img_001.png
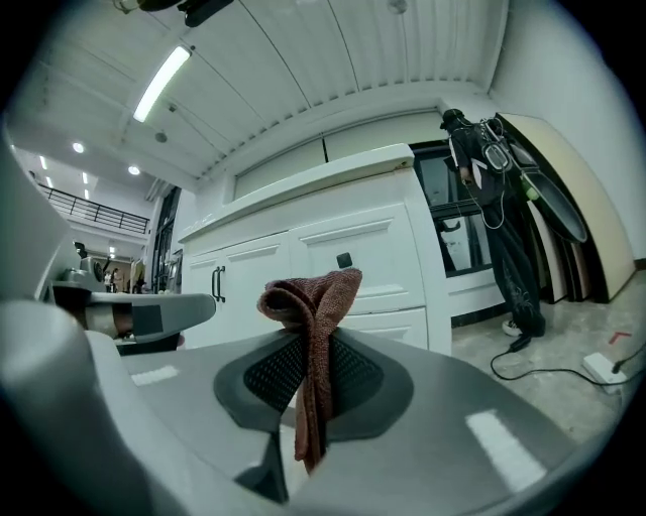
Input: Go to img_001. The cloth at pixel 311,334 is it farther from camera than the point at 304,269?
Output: Nope.
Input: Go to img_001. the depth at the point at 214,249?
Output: 506 mm.
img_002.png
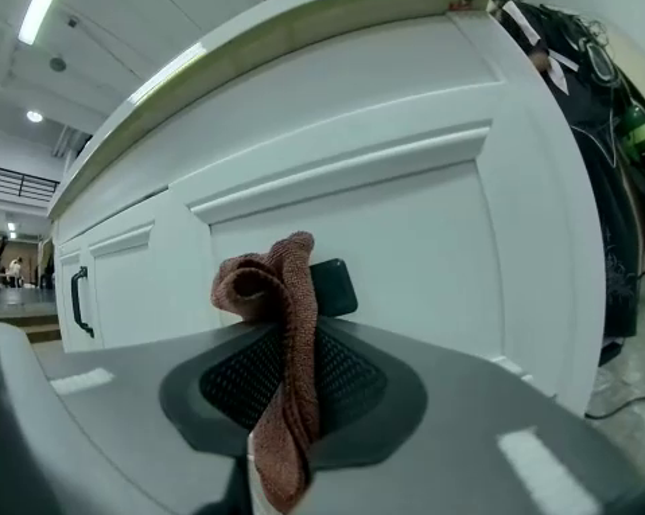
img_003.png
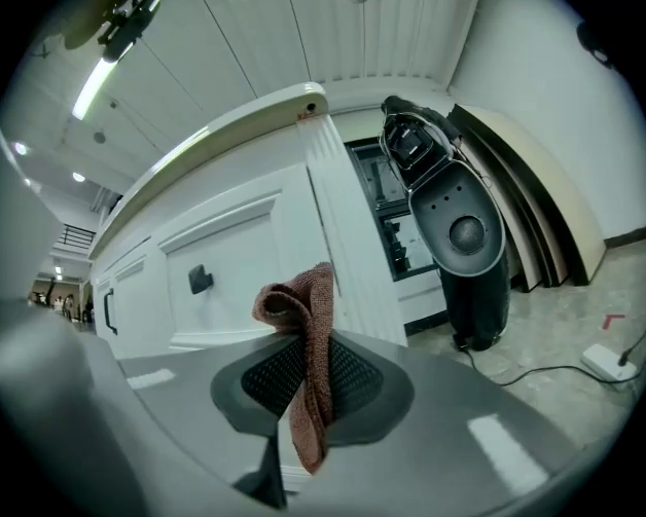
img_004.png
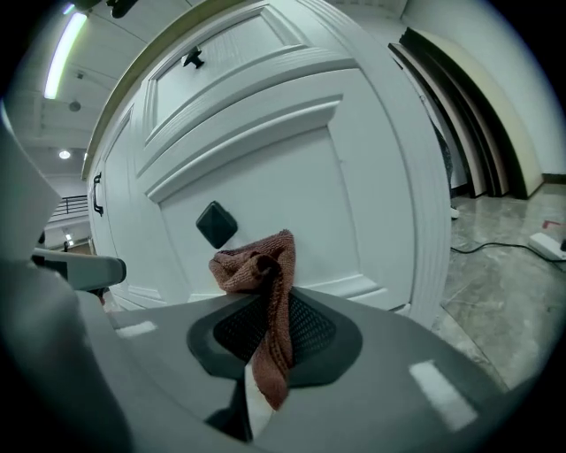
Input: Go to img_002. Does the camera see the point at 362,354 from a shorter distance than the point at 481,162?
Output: Yep.
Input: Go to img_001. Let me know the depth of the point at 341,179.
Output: 358 mm.
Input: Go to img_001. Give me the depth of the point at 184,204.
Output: 2672 mm.
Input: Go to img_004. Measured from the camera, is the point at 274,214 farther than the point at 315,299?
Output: Yep.
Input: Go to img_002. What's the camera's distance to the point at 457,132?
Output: 96 mm.
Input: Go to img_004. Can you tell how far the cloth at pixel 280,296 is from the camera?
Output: 94 mm.
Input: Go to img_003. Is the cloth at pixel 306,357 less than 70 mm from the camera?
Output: Nope.
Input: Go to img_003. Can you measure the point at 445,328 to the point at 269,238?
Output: 1235 mm.
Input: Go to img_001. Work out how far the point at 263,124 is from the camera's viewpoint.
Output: 1879 mm.
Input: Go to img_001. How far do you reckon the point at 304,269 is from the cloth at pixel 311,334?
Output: 278 mm.
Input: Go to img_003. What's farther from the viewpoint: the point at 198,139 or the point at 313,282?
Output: The point at 198,139.
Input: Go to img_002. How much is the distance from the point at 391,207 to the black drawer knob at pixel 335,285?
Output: 57 mm.
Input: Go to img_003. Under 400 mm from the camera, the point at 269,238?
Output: Yep.
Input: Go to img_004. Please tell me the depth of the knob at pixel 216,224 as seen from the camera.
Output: 95 mm.
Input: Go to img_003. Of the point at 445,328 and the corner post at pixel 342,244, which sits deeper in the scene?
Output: The point at 445,328.
